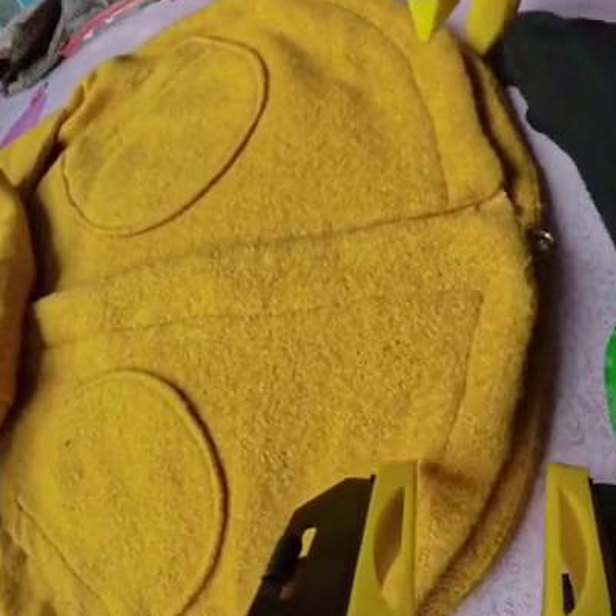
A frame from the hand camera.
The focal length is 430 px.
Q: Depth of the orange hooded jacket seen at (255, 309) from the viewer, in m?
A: Looks like 0.269 meters.
